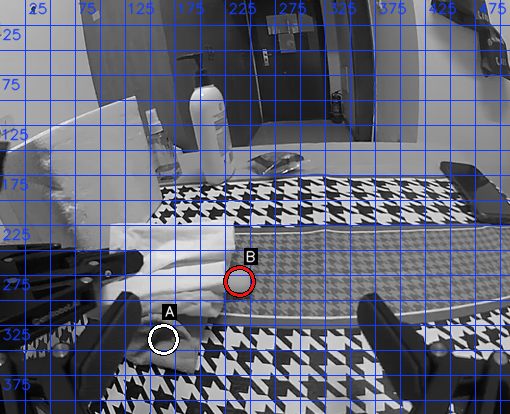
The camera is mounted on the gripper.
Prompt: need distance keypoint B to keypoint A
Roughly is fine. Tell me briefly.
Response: Straight line: 3 inches.

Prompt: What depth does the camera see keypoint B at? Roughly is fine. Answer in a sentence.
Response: I'd estimate 8 inches.

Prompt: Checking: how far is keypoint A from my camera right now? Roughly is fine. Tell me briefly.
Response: Close to 6 inches.

